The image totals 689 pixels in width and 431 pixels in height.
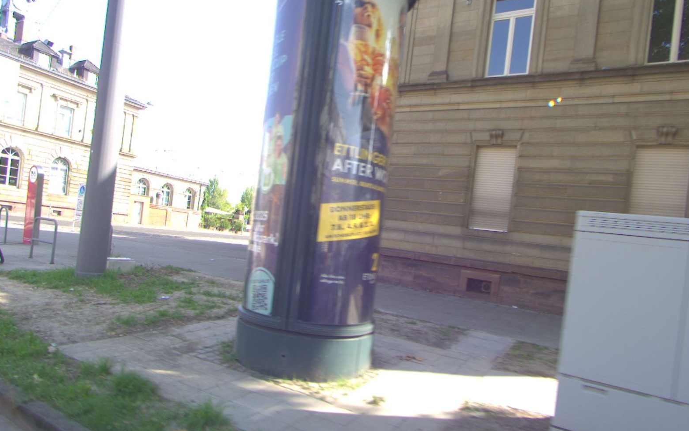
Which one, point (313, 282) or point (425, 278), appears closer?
point (313, 282)

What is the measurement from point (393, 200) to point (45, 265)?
8454mm

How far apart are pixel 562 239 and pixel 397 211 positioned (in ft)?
13.8

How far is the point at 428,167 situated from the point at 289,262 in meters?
8.59

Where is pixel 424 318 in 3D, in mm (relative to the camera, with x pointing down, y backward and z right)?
(1706, -7442, 1376)

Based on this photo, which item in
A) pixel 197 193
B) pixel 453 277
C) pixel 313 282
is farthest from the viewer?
pixel 197 193

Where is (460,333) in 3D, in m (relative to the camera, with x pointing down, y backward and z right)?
(1.74, -6.60, 1.77)

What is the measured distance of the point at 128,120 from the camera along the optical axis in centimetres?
3782

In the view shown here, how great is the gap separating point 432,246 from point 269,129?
8.13 metres

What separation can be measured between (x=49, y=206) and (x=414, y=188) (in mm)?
29155

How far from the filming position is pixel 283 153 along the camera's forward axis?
431 cm

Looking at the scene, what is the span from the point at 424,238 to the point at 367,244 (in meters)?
7.73

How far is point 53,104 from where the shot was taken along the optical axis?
32.6m

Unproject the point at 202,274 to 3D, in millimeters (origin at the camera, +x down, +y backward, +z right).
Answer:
(1301, -9709, -3229)

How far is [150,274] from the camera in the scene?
8.57 m

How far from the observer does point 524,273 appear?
10513 millimetres

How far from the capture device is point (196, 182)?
169ft

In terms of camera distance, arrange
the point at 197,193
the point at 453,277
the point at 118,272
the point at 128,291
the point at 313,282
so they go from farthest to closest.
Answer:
the point at 197,193
the point at 453,277
the point at 118,272
the point at 128,291
the point at 313,282

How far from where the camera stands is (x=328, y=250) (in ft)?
13.7

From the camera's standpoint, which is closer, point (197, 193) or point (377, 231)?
point (377, 231)

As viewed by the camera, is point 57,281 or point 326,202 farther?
point 57,281

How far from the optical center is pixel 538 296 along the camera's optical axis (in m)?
10.4

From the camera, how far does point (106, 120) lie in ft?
23.5
